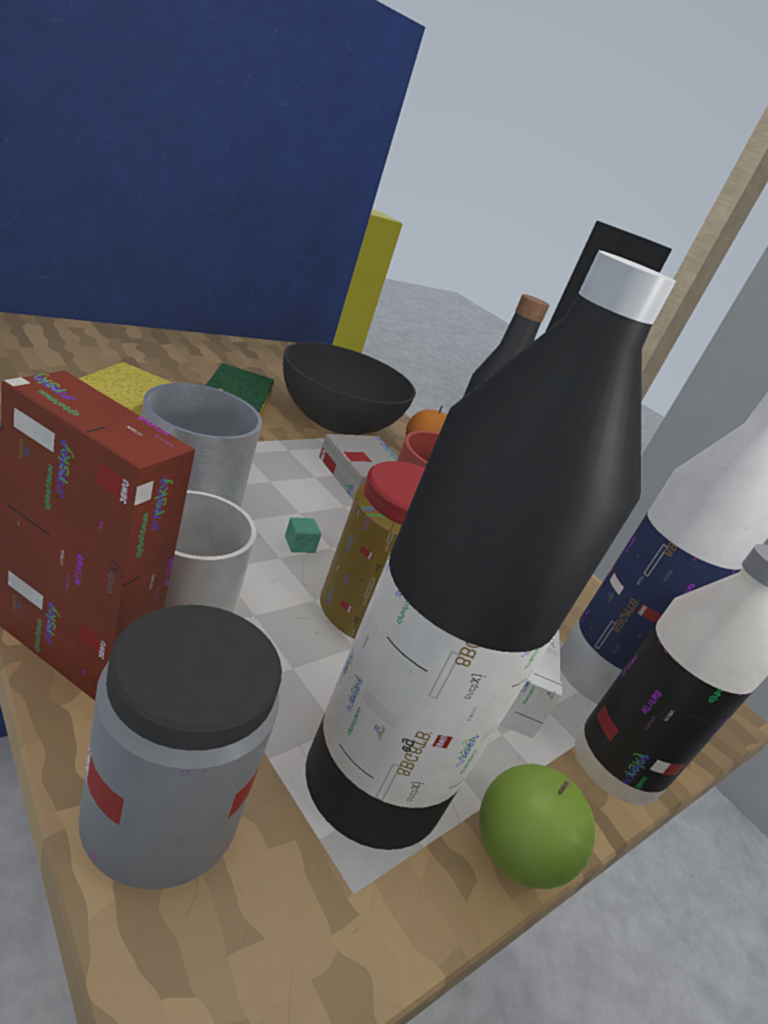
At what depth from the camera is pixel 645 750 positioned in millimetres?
414

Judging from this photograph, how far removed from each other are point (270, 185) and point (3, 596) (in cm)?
68.0

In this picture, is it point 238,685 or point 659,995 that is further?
point 659,995

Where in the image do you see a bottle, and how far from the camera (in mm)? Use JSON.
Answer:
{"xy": [488, 562], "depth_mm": 254}

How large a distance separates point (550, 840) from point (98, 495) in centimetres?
28.7

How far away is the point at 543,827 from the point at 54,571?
11.54 inches

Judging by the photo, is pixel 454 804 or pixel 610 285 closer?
pixel 610 285

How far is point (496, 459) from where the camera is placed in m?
0.240

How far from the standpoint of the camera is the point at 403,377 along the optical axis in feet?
2.715

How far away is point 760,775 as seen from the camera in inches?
61.81

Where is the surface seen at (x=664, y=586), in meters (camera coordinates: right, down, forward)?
(0.201, 0.053, 0.457)

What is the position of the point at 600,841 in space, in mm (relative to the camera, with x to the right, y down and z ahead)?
(137, 208, 403)

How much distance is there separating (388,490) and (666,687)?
8.49 inches

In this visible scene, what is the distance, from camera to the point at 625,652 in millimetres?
487

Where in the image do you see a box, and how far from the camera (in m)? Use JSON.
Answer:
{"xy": [83, 520], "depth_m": 0.319}

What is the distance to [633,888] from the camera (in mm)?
1328

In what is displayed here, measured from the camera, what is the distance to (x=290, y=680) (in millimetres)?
430

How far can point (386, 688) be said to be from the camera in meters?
0.302
